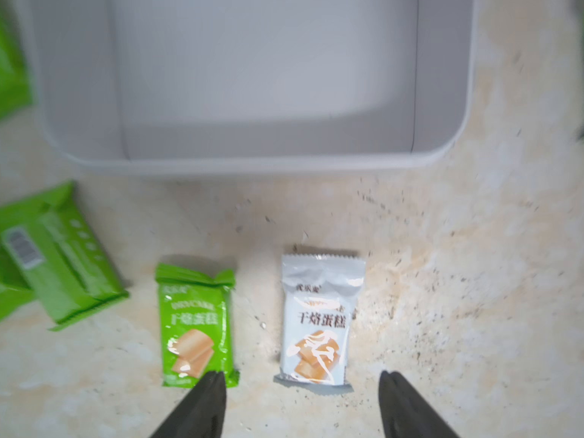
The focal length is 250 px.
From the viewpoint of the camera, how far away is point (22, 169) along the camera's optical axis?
0.527 ft

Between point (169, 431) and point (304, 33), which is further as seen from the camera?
point (304, 33)

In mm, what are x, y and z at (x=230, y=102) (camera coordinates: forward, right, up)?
(156, -37, 65)

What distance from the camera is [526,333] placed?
0.17 meters

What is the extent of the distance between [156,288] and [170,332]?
29 mm

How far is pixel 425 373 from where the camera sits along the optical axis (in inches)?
6.86

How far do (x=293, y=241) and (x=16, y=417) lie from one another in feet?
0.73

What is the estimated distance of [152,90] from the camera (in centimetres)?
15.6

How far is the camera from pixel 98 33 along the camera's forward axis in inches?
5.76

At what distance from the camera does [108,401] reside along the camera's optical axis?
0.17 metres

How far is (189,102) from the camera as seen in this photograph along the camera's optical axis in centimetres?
15.7

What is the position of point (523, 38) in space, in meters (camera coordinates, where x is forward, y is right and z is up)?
(0.156, 0.138, 0.101)

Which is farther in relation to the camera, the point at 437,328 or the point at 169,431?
the point at 437,328

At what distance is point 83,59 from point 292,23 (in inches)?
4.46

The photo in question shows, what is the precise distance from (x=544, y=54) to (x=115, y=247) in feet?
0.95

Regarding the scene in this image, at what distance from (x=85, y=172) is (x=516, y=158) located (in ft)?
0.89

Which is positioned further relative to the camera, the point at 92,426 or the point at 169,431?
the point at 92,426

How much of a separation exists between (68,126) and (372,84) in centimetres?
16.3

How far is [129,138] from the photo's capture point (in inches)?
6.27

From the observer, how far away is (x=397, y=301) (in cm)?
16.9

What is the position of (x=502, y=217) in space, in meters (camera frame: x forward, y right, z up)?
(0.165, 0.136, 0.001)
